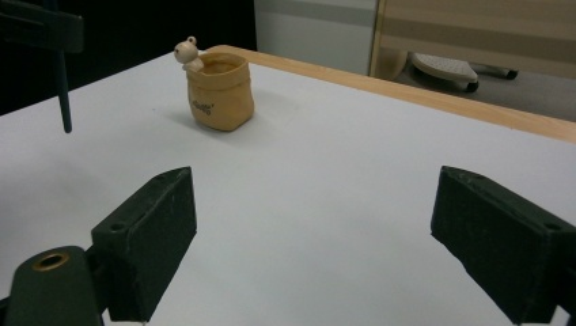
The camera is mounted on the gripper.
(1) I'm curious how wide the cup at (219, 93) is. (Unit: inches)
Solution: It's about 3 inches across.
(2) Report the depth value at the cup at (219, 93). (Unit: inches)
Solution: Close to 13 inches.
